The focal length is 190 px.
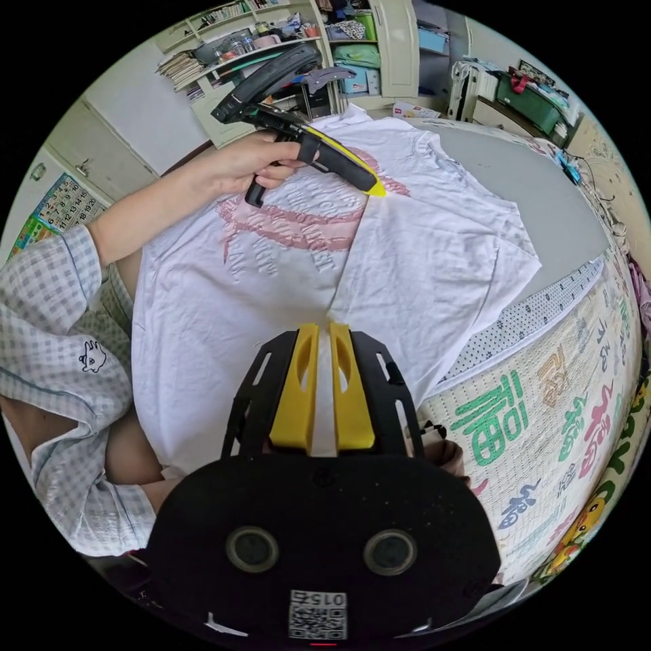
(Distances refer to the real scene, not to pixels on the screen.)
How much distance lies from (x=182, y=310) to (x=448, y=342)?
1.066ft

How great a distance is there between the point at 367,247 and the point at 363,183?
0.086 m

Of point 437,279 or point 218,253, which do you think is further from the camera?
point 218,253

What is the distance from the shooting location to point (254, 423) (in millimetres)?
63

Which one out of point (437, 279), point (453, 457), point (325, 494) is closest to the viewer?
point (325, 494)

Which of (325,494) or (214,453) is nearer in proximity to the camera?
(325,494)

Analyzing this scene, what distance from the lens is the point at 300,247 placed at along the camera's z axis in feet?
0.687

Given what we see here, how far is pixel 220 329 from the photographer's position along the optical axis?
20.6cm

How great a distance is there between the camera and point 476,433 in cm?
14.6

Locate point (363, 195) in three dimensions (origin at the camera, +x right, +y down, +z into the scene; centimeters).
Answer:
(5.4, -17.8, 21.2)

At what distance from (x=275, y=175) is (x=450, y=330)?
10.06 inches

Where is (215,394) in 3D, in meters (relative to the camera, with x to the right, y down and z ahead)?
(-0.123, 0.071, 0.192)

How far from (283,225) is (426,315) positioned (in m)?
0.200

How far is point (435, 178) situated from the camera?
20.3 centimetres

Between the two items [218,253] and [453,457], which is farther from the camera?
[218,253]

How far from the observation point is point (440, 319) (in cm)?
16.9

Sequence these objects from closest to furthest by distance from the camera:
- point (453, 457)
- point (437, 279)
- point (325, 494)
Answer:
point (325, 494), point (453, 457), point (437, 279)

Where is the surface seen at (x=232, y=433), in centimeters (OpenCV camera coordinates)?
(-3.3, 3.8, 6.1)

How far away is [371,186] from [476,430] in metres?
0.303

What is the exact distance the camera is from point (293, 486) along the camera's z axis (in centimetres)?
4.2

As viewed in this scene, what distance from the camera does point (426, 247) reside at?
0.604 feet

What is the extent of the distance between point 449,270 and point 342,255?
0.392 feet

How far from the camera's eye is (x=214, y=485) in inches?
1.57
